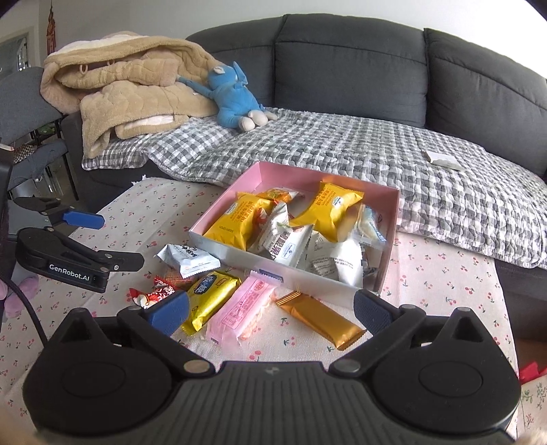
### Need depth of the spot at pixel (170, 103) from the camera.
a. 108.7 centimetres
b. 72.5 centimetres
b.

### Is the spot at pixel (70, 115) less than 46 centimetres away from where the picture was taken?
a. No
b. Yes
a.

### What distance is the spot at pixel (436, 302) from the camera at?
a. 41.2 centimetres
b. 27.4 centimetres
b.

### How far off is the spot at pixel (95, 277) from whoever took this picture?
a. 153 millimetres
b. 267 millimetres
a.

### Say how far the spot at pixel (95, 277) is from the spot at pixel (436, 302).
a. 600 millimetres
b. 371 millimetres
b.

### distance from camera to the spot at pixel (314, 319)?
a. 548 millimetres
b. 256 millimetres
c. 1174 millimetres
b.

